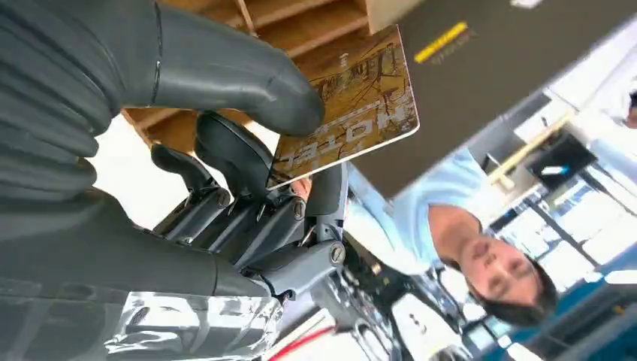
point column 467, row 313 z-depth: 192.5cm
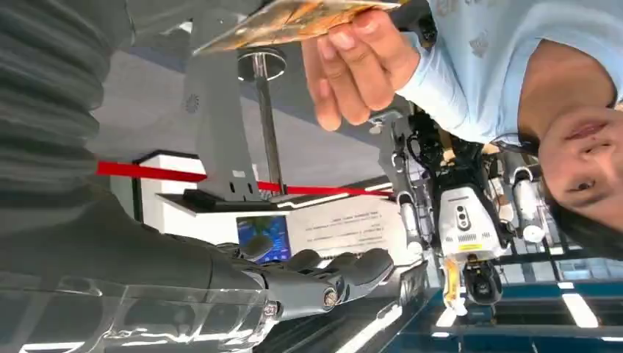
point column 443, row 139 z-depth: 189.6cm
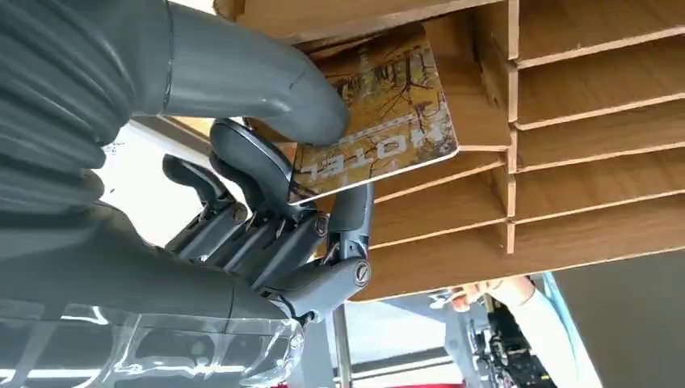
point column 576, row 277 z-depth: 28.2cm
